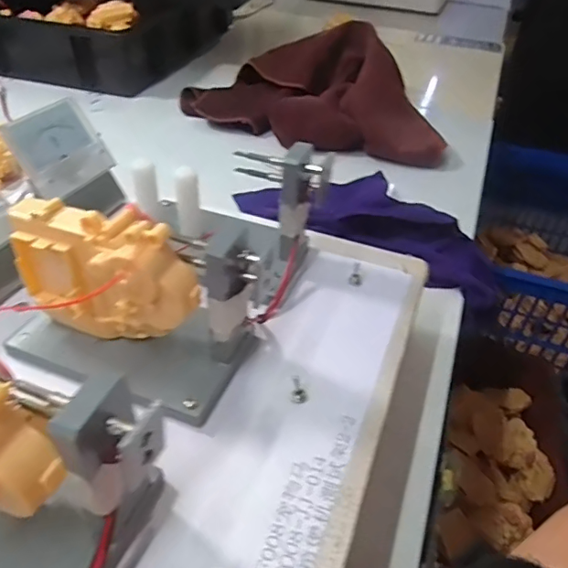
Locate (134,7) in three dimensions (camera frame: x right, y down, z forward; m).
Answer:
(-0.229, -0.424, 0.787)

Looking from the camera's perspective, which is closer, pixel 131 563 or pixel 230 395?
pixel 131 563

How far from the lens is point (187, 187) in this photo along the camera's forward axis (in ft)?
1.09

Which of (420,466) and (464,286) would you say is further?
(464,286)

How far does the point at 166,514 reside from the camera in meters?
0.22

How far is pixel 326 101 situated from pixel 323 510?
0.55 metres

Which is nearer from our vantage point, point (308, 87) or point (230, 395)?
point (230, 395)

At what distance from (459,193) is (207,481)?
52.3cm

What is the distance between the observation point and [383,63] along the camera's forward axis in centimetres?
69.3

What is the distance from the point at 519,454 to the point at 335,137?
74.6 cm

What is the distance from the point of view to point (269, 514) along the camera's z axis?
0.22m

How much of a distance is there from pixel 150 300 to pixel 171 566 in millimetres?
112

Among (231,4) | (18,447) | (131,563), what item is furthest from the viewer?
(231,4)

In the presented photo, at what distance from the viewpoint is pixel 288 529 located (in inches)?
8.52

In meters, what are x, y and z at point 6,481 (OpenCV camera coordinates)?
(-0.089, 0.063, 0.164)

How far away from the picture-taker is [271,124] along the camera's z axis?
65.4cm

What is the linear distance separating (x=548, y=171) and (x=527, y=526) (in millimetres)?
1060

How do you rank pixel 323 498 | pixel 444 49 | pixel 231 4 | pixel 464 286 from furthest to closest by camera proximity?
pixel 444 49, pixel 231 4, pixel 464 286, pixel 323 498

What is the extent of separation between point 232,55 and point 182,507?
1.25 meters

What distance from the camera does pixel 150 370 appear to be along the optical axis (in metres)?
0.27

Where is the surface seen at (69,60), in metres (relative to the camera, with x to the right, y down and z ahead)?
(-0.300, -0.312, 0.714)

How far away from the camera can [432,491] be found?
313 millimetres

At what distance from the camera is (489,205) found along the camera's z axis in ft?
5.12
